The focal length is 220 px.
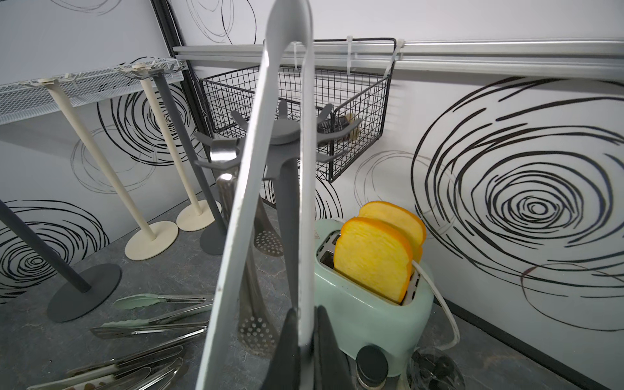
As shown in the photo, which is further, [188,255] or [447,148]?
[188,255]

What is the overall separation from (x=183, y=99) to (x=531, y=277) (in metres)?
0.97

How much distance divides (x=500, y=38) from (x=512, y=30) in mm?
10

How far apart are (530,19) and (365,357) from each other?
414 millimetres

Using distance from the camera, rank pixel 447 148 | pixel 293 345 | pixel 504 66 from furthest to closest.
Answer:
1. pixel 447 148
2. pixel 504 66
3. pixel 293 345

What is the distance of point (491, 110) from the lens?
0.29 m

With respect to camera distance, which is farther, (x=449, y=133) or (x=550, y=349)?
(x=550, y=349)

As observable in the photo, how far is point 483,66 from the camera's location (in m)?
0.25

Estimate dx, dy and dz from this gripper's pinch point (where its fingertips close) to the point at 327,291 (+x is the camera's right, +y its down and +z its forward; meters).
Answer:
(0.033, 0.085, 0.230)

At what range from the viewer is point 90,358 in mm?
416

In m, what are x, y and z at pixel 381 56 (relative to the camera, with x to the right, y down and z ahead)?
(0.107, -0.182, 0.309)

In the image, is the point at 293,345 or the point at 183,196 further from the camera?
the point at 183,196

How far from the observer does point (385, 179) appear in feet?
1.47

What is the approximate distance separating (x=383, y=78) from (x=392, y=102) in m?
0.07

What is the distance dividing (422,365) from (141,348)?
0.50 meters

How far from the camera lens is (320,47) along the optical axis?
13.94 inches

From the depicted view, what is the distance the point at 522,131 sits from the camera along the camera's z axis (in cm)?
28.0

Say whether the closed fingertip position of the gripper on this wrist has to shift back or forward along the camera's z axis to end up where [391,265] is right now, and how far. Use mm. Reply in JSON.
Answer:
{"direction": "forward", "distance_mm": 197}

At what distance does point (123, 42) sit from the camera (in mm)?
586

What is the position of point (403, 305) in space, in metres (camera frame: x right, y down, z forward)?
(0.132, 0.138, 0.292)

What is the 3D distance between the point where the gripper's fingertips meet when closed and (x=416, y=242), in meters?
0.25

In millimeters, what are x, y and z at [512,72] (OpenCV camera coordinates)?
(226, -124, 237)

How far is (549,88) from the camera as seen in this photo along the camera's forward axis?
0.25m

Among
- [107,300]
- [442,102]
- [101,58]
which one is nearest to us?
[442,102]

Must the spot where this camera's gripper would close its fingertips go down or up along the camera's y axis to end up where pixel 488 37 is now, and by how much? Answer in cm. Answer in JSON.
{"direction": "up", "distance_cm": 22.1}

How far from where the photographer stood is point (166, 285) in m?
0.53

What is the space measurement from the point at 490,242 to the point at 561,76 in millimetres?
244
